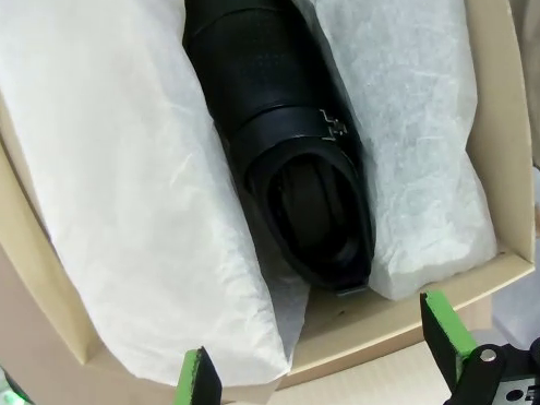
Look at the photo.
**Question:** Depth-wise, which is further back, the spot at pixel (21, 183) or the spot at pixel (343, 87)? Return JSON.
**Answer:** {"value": "spot at pixel (21, 183)"}

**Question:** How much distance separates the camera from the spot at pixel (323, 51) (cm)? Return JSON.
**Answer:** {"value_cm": 24.0}

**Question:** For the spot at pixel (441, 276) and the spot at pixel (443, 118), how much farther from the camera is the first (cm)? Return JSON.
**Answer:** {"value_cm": 4.9}

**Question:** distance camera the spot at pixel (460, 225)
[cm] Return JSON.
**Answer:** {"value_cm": 26.0}

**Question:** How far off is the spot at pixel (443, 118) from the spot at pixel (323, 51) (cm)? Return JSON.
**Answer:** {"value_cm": 8.7}

